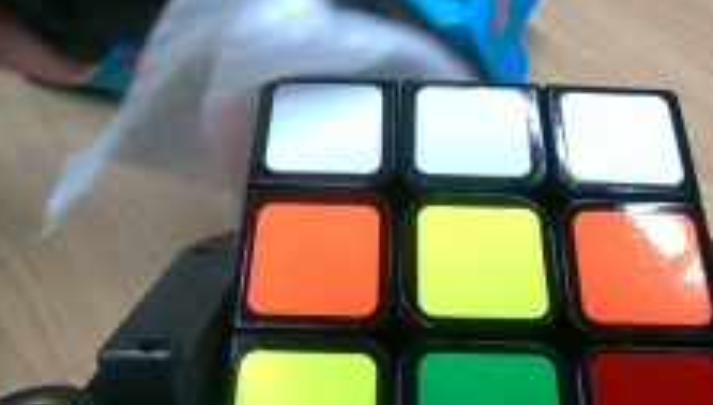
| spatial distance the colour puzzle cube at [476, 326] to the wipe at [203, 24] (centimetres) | 7.1 |
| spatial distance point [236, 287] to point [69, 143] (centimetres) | 21.3 |
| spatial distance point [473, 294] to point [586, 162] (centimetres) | 2.5 |
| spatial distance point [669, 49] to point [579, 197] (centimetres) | 30.9 |
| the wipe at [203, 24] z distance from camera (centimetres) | 11.9 |
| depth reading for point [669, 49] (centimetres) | 35.6 |
